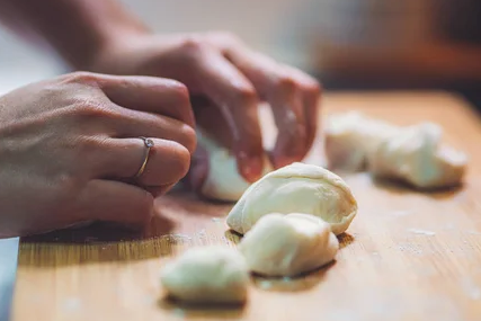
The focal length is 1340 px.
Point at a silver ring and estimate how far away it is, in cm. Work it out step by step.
Location: (147, 154)
Edge pixels: (140, 176), (149, 137)
Size in pixels = sqrt((149 - 140)**2 + (176 - 137)**2) = 40 px
Real size ~ 1.8 cm
Depth = focal length * real size / size in pixels = 1340 * 1.8 / 40 = 60.3 cm
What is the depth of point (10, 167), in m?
0.588
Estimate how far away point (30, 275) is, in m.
0.559
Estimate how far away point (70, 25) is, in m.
0.778
